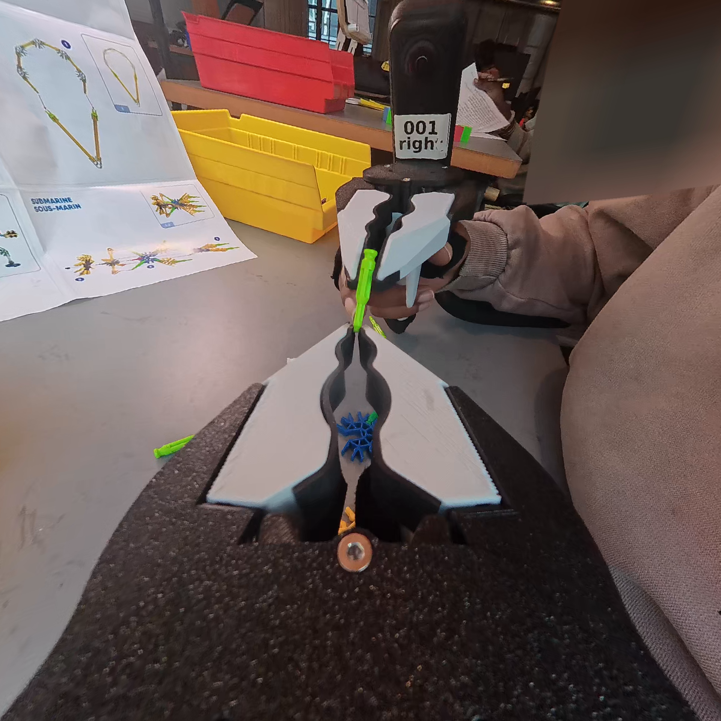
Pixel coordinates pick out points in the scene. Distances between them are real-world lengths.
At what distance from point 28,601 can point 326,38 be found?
664.9cm

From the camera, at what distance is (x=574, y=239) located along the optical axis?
303 millimetres

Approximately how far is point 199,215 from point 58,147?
13.2 cm

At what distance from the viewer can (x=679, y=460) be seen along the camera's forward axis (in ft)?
0.53

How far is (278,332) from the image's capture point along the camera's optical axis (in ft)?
0.94

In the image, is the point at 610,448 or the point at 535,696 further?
the point at 610,448

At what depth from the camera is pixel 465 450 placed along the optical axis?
2.98 inches

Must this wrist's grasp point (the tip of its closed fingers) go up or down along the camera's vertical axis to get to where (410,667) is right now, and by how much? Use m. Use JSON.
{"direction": "down", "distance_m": 0.055}

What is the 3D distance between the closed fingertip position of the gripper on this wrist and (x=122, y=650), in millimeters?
128

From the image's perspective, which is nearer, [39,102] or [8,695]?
[8,695]

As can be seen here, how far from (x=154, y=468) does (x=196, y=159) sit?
16.11 inches

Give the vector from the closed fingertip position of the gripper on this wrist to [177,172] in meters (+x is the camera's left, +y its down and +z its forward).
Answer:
(0.233, -0.225, 0.232)

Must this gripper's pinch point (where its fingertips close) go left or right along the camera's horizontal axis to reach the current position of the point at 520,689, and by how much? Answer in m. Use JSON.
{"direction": "right", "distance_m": 0.020}

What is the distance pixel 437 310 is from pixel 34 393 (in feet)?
1.17

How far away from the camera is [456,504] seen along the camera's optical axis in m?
0.06

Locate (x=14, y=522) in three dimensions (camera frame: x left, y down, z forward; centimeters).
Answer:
(17.5, 8.2, 15.3)

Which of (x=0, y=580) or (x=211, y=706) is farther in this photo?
(x=0, y=580)

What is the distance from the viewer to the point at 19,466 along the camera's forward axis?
171 mm

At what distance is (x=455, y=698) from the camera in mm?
38

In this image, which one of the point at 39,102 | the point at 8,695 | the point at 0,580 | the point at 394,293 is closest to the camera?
the point at 8,695

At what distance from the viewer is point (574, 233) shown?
1.000 feet

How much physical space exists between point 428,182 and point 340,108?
699 millimetres

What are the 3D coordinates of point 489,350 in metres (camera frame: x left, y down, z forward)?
(-0.135, -0.010, 0.316)

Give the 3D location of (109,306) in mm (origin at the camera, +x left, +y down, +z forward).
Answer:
(232, -50, 279)

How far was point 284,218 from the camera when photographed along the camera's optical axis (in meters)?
0.42

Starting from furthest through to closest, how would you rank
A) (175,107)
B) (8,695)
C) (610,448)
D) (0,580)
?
(175,107) → (610,448) → (0,580) → (8,695)

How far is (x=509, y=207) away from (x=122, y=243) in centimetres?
73.2
